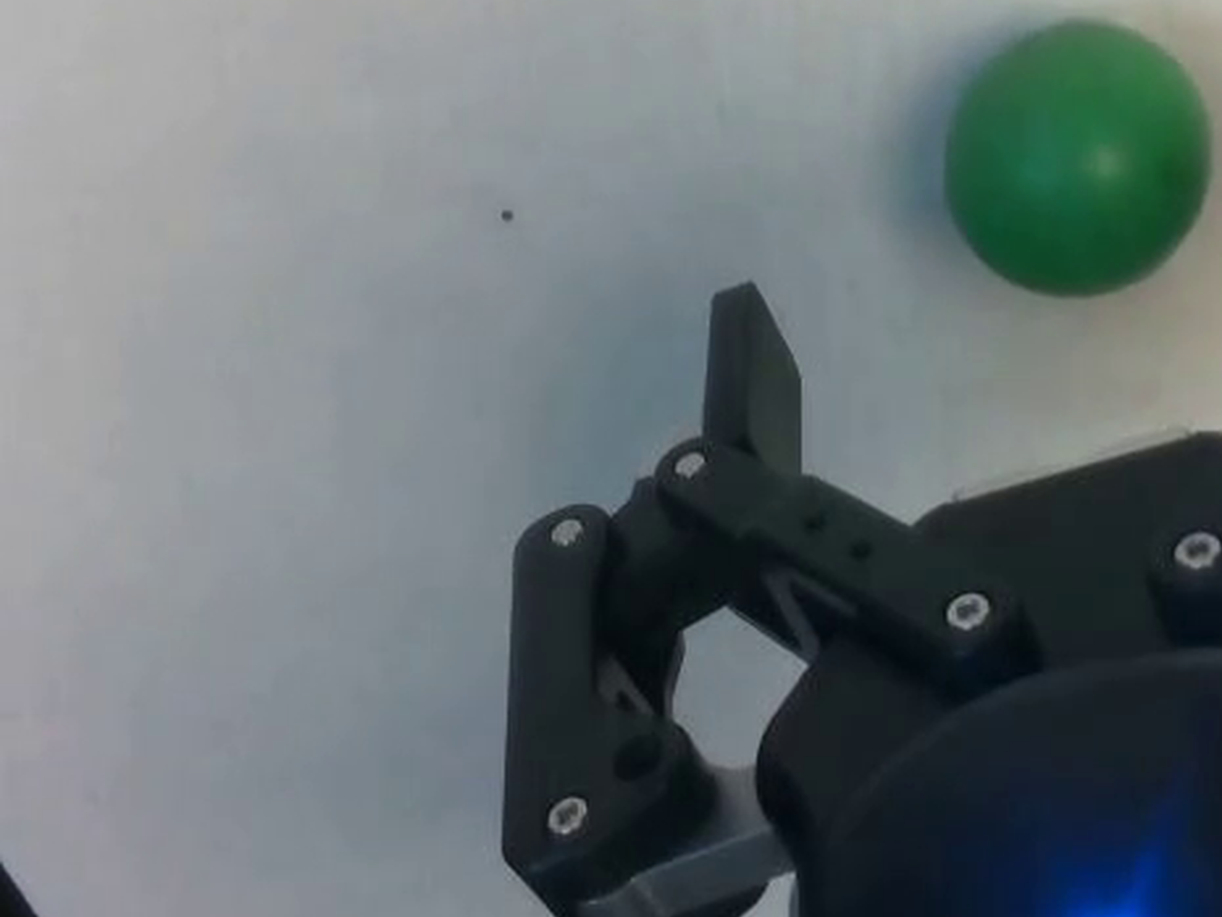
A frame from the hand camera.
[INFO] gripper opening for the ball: 4 cm
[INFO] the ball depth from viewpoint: 24 cm
